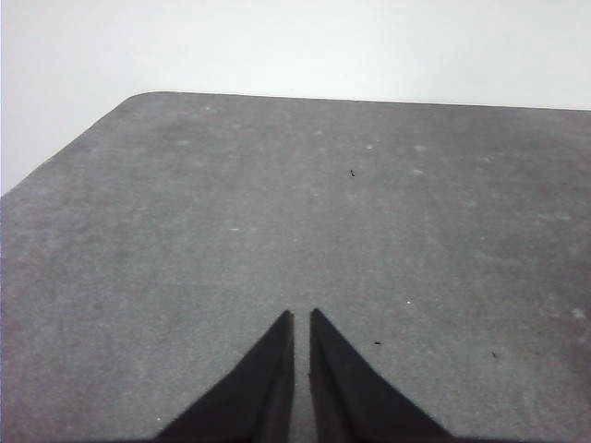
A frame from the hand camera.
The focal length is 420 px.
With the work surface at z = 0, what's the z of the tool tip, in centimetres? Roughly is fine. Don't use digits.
Twelve centimetres.
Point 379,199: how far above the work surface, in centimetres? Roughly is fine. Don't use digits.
Zero centimetres.
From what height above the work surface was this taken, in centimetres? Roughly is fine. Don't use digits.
Twenty-one centimetres.
